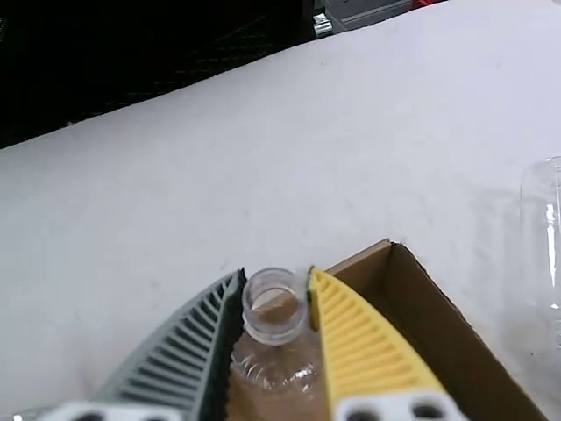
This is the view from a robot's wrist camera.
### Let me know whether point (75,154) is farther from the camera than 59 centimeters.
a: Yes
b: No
b

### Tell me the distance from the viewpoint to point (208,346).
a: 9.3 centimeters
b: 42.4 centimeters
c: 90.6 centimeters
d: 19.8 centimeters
a

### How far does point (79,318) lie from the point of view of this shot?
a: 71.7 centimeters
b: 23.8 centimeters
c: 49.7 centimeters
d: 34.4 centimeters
b

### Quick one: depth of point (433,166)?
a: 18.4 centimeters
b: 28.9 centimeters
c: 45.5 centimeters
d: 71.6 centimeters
b

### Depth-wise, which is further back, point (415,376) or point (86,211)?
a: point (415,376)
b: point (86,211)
b

